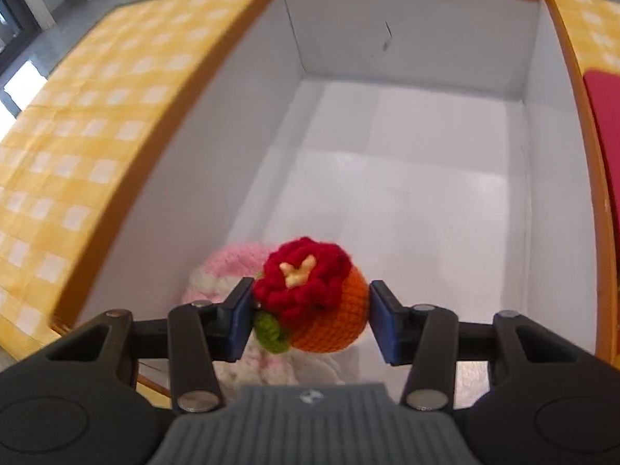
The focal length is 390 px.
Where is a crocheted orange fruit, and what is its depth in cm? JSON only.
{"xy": [310, 290], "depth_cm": 10.7}
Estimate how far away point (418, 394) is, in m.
0.058
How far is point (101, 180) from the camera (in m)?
0.347
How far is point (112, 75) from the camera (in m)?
0.467
